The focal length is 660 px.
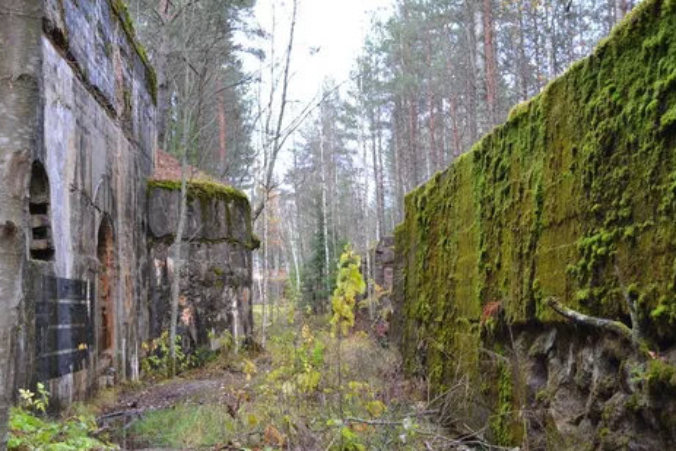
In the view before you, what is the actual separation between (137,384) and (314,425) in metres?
6.82

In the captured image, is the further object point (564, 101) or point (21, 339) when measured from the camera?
point (21, 339)

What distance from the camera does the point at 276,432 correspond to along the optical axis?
16.9 ft

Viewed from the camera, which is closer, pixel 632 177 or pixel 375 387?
pixel 632 177

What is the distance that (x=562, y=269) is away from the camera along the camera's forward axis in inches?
163

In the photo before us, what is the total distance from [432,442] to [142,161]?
10154mm

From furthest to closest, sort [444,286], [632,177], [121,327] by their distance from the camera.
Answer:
[121,327], [444,286], [632,177]

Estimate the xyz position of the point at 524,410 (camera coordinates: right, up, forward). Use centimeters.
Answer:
(121, -120, 421)

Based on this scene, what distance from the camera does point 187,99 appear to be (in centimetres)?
1342

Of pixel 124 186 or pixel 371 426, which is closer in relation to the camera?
pixel 371 426

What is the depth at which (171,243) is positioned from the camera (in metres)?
13.3

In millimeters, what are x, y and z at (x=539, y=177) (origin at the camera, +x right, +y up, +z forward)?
(1422, 340, 4609)

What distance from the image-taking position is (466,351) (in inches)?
243

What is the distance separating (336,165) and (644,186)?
37.4 metres

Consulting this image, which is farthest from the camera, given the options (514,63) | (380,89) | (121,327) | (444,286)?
(380,89)

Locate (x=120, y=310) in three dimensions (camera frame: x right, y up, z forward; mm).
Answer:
(-3536, -1381, 10942)

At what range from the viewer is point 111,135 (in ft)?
35.1

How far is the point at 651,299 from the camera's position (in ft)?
10.3

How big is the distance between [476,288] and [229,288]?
29.8ft

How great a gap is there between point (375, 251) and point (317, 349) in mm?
16500

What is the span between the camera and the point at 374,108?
35323 mm

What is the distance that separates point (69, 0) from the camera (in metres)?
8.57

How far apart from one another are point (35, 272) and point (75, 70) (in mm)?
3042
